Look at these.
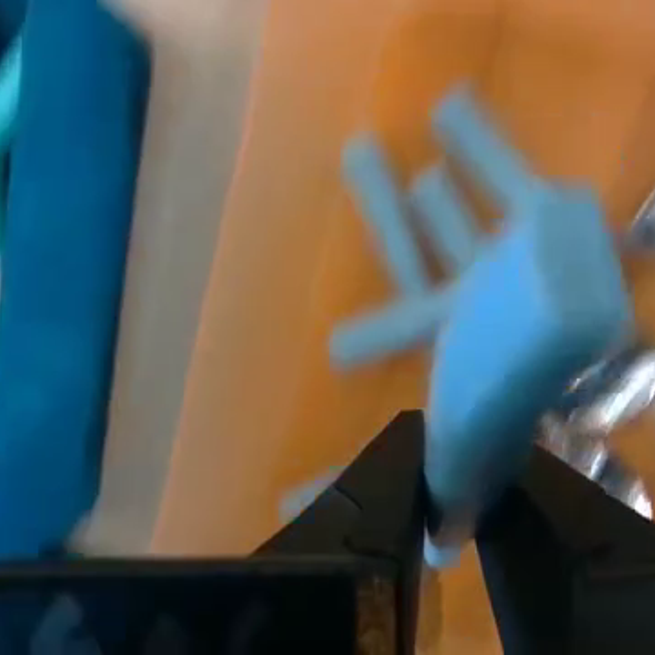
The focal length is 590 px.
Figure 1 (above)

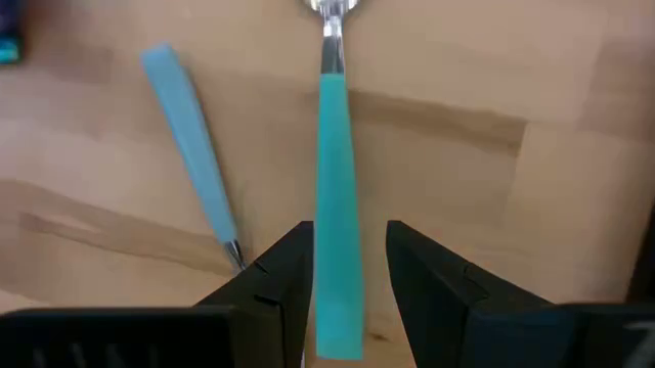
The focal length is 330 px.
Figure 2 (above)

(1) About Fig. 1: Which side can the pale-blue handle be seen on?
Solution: Right
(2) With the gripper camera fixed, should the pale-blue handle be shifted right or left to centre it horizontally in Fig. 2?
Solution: Right
